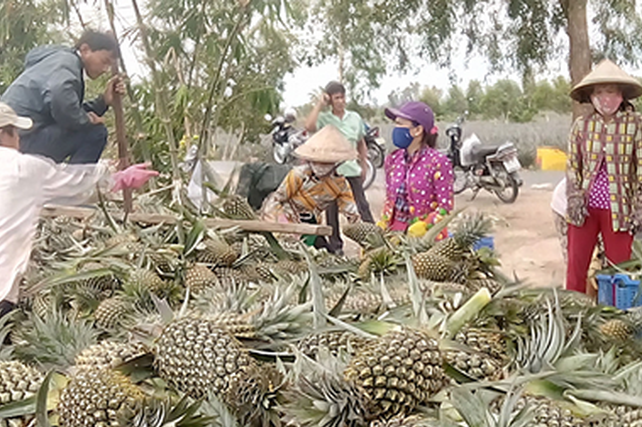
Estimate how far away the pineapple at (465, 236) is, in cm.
238.3
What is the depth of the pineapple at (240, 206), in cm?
293.4
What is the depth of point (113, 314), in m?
2.041
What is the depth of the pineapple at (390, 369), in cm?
112.4
